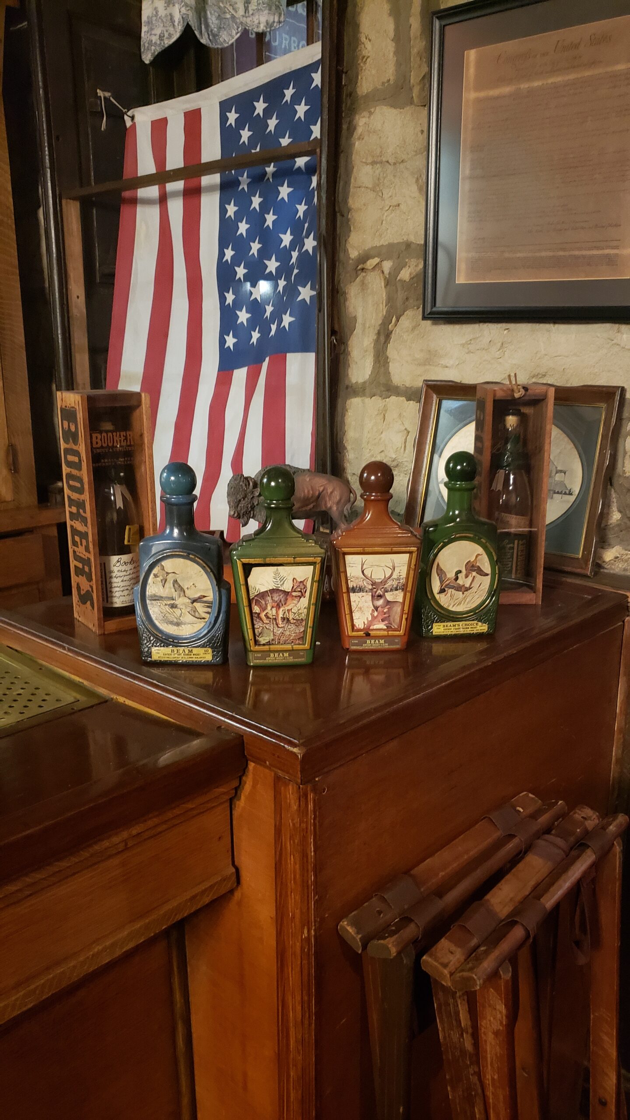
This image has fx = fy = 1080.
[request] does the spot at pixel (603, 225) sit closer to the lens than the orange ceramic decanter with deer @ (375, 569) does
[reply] nope
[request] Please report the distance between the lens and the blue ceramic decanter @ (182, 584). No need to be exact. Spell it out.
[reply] five feet
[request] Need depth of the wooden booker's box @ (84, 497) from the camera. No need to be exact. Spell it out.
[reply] five feet
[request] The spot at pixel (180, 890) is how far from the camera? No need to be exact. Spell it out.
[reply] five feet
